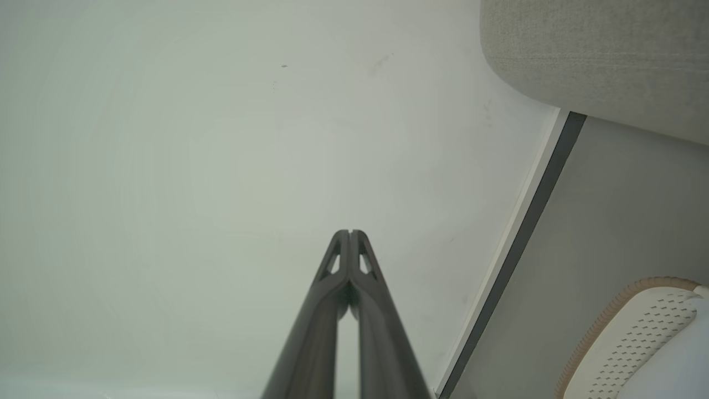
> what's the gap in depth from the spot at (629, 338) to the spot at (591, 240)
0.159 m
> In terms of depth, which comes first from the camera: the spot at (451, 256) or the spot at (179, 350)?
the spot at (451, 256)
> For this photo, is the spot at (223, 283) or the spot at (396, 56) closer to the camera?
the spot at (396, 56)
